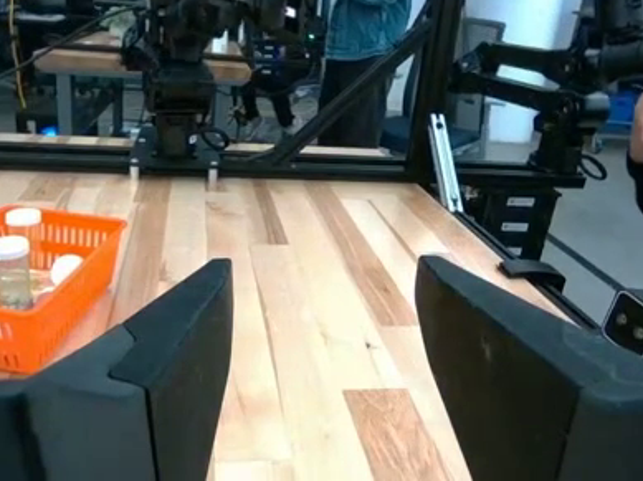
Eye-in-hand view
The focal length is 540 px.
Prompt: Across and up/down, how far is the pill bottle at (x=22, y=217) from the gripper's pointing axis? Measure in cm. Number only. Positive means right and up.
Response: [-21.4, -10.6]

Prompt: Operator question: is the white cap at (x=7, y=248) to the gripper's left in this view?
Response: yes

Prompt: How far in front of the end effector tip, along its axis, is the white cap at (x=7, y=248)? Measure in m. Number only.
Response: 0.236

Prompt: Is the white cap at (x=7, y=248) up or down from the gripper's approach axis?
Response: down

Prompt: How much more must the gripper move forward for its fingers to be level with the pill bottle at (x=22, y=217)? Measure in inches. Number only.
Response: 11.2

